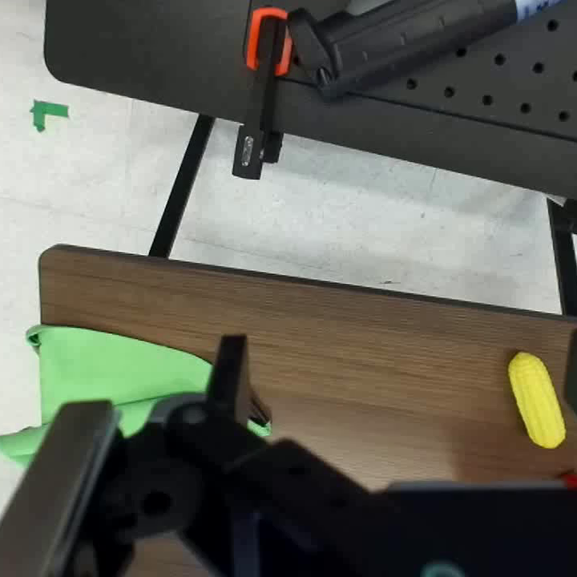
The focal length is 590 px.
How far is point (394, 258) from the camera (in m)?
1.32
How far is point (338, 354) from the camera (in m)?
0.53
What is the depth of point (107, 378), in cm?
56.0
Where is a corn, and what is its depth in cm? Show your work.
Location: (536, 399)
Edges: (520, 351), (551, 448)
Apparent size = √((551 - 520)² + (448 - 351)²) = 102 px
Actual size ≈ 9.2 cm
Depth = focal length × actual size / apparent size = 590 × 9.2 / 102 = 53.2 cm
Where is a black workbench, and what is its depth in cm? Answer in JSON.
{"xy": [487, 160], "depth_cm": 44.5}
